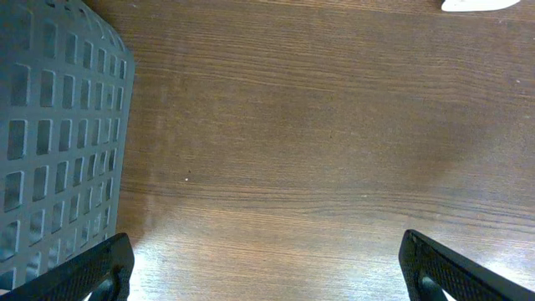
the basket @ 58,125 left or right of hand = Left.
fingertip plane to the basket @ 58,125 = 140mm.
